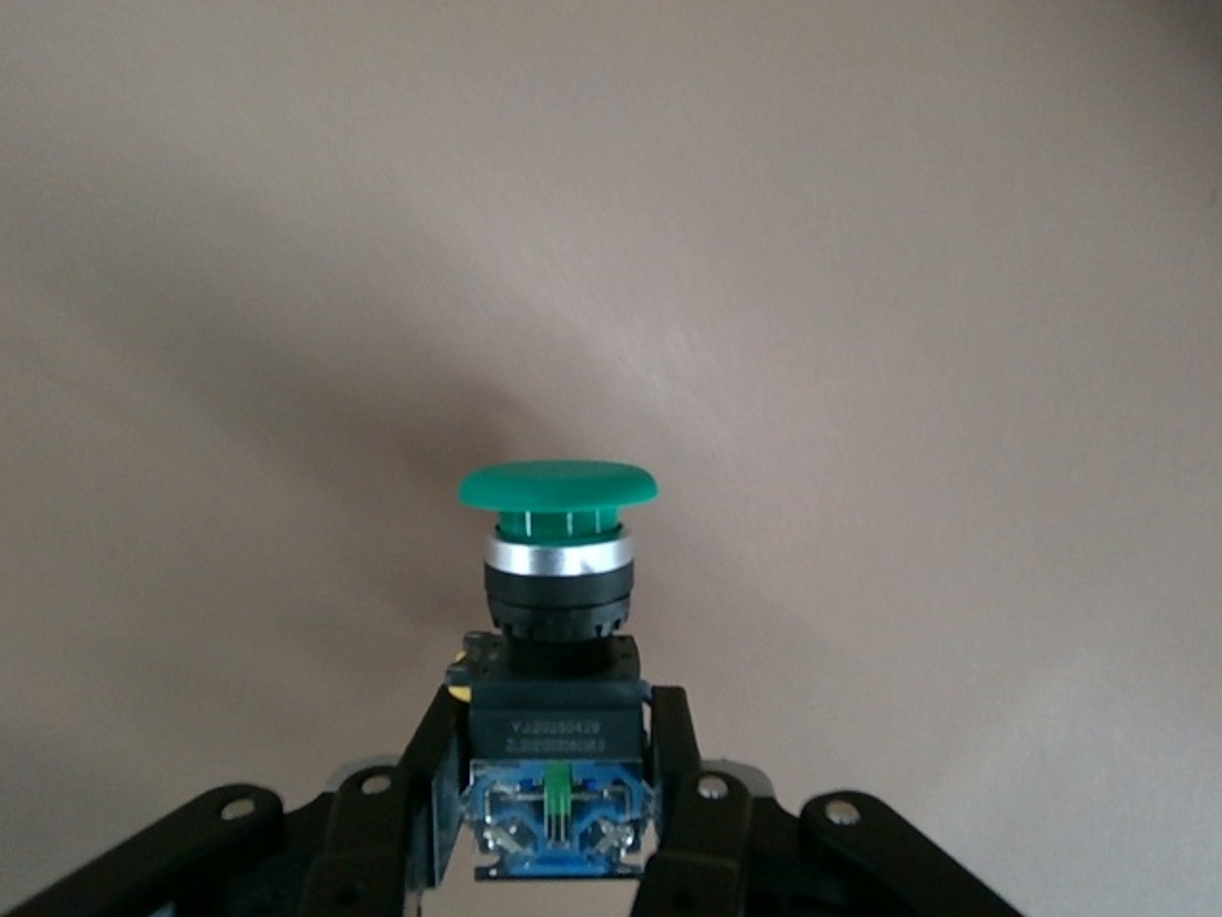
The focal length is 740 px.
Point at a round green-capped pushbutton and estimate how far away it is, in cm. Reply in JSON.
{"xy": [558, 505], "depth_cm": 14.1}
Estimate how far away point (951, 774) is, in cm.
28.9
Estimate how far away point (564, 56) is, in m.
0.234
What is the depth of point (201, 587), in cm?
24.5
